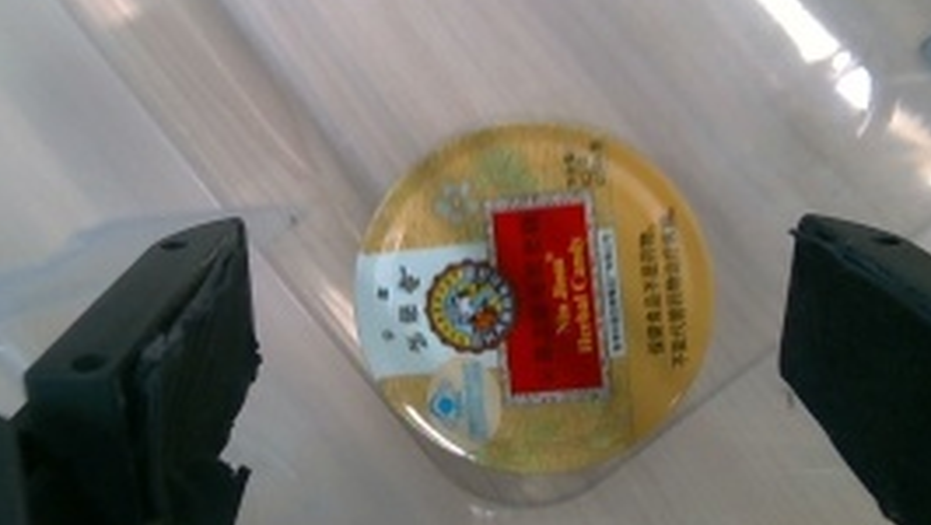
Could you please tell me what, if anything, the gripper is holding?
The gripper isn't holding anything.
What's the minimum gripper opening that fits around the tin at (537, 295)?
The real-world width of the tin at (537, 295) is close to 6.8 cm.
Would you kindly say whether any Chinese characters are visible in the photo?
Yes, there are Chinese characters visible.
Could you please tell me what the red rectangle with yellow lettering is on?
On the round golden tin
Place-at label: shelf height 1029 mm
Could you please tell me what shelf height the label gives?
The label gives a shelf height of 1029 mm.
